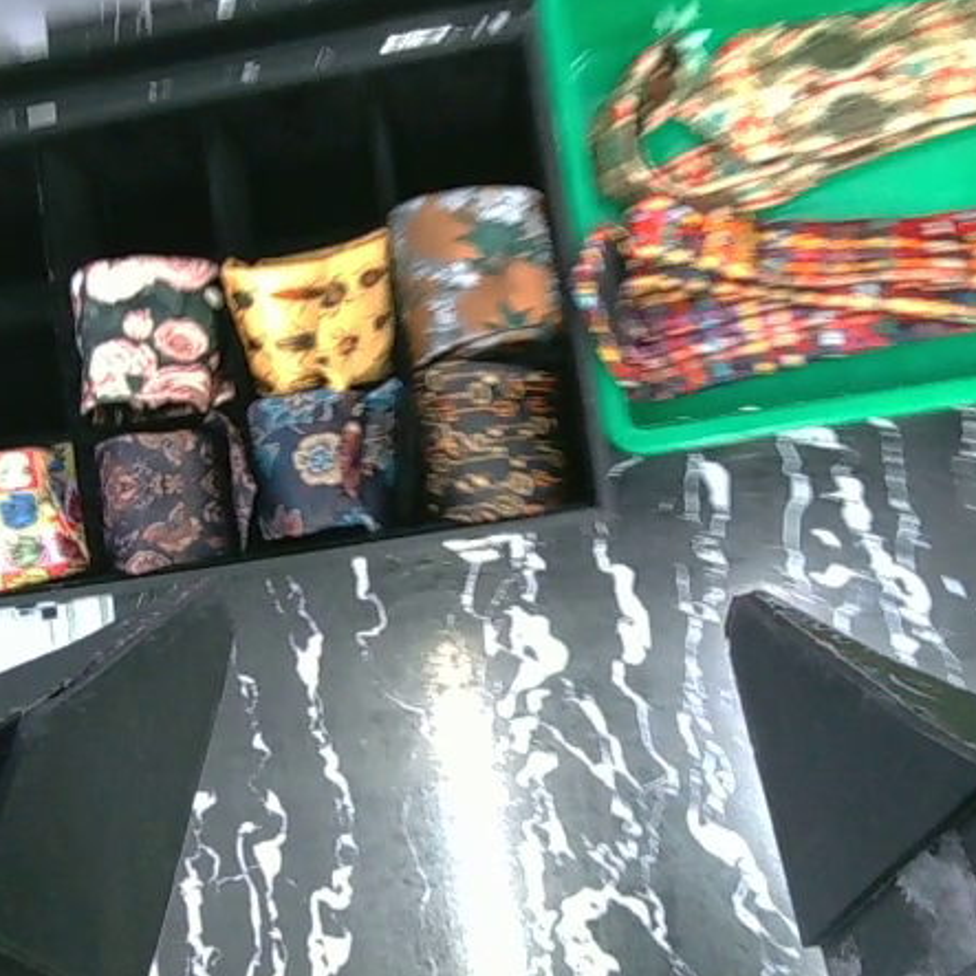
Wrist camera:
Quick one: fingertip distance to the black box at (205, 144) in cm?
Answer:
38.2 cm
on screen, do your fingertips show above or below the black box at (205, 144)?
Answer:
below
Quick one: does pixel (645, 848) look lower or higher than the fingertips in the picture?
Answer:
lower
